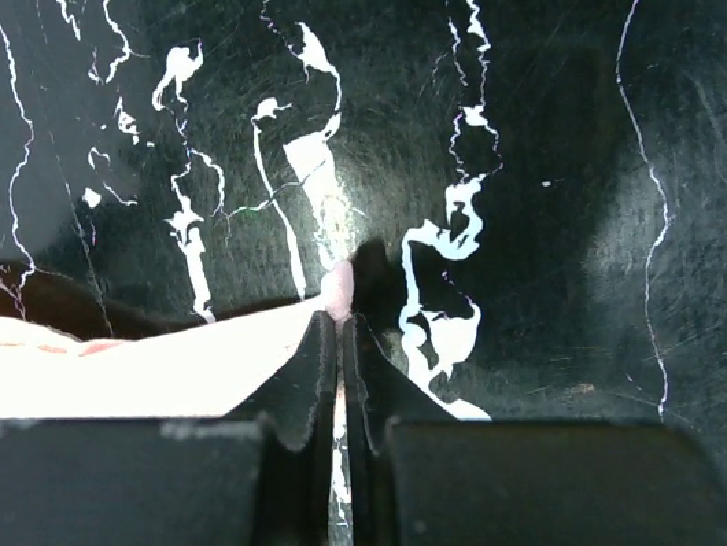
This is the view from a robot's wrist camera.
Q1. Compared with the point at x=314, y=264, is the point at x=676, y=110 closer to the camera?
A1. yes

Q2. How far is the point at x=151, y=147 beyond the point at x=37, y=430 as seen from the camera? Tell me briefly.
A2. Around 12.8 cm, I think.

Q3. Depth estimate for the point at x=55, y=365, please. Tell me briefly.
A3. Its depth is about 18.2 cm.

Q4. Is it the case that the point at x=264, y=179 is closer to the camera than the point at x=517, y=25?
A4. no

